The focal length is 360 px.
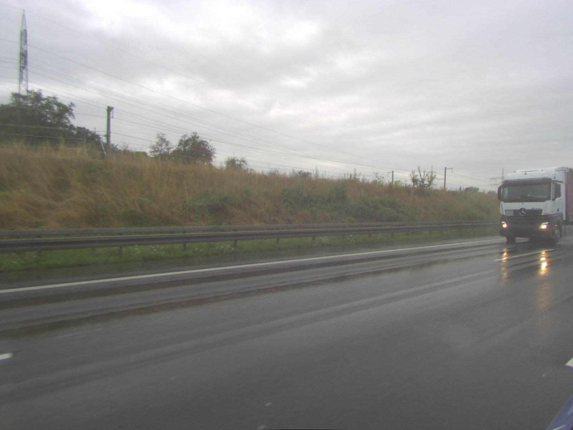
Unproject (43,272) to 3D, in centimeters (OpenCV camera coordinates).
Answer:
(-637, 146, 969)

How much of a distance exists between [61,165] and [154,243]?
773cm

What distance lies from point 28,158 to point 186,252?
9162 mm

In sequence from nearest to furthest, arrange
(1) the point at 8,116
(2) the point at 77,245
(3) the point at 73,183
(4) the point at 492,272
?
(4) the point at 492,272 < (2) the point at 77,245 < (3) the point at 73,183 < (1) the point at 8,116

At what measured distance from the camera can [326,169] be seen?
29.7 meters

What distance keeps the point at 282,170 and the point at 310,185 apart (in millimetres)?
2335

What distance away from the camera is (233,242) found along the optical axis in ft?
44.2

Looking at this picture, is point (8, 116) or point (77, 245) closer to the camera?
point (77, 245)

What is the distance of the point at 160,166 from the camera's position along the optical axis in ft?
66.2

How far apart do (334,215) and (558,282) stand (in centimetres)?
1472

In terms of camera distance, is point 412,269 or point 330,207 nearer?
point 412,269

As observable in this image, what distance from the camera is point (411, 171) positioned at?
35.1 meters

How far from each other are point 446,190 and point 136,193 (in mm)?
31022

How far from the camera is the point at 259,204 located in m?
19.9

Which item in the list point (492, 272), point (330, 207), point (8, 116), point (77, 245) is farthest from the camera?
point (8, 116)

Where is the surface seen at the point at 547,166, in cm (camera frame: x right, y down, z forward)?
(1420, -252, 1865)

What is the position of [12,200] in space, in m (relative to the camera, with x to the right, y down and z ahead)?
(-9.52, -0.51, 12.90)

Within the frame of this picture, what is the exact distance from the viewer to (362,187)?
2841cm

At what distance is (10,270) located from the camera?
913 centimetres

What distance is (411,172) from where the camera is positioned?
3512 centimetres

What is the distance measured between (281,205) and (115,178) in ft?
28.0

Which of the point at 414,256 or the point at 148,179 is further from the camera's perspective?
the point at 148,179

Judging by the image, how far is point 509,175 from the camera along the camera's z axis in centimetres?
1890
